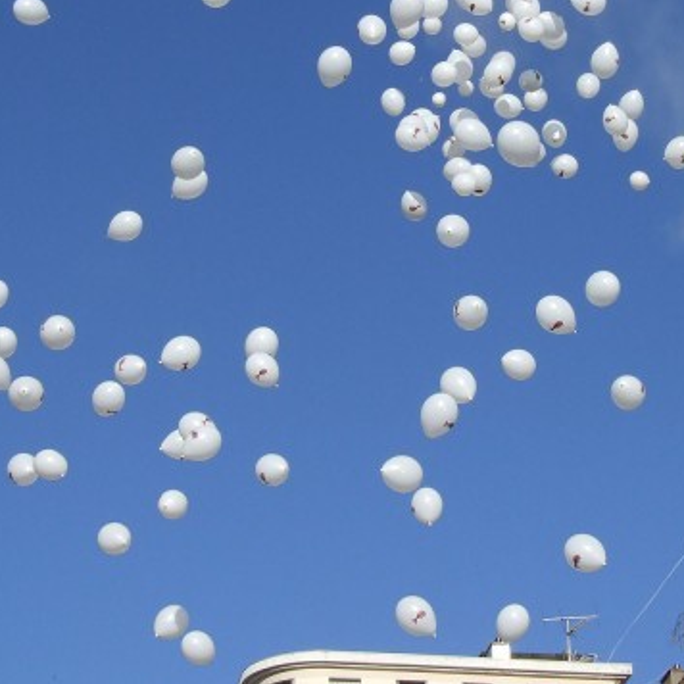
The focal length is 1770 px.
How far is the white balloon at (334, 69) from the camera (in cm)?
1485.9
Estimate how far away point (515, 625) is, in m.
14.73
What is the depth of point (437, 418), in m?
13.84
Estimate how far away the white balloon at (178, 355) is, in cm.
1414.8
